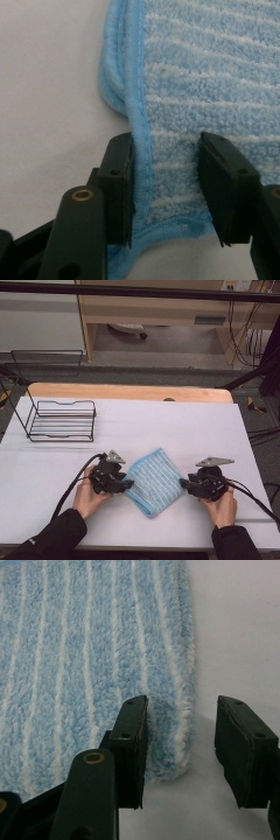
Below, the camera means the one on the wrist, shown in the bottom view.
[request] Let me know whether the cloth at column 48, row 665 is farther from the camera than 2 inches. Answer yes or no.
[reply] yes
[request] Let me know whether the spot at pixel column 13, row 705 is farther from the camera than 9 inches. Answer yes or no.
[reply] no
[request] Let me know whether the spot at pixel column 233, row 612 is farther from the camera than 3 inches. Answer yes or no.
[reply] yes
[request] Let me know whether the spot at pixel column 250, row 643 is farther from the camera than 10 inches. Answer yes or no.
[reply] no
[request] Let me know whether the spot at pixel column 90, row 591 is farther from the camera than 3 inches. Answer yes or no.
[reply] yes
